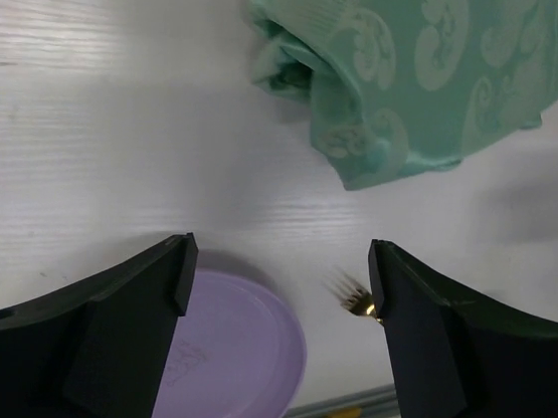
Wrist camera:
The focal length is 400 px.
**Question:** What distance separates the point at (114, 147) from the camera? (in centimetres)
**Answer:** Approximately 22.8 cm

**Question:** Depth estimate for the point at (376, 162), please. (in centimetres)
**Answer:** Approximately 20.2 cm

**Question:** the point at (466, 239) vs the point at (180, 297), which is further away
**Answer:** The point at (466, 239)

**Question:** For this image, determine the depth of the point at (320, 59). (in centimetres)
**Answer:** Approximately 17.9 cm

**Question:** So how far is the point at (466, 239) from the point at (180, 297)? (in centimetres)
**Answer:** Approximately 29.9 cm

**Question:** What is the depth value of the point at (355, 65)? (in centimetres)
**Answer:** Approximately 17.2 cm

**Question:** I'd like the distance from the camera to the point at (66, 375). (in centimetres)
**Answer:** Approximately 7.7 cm

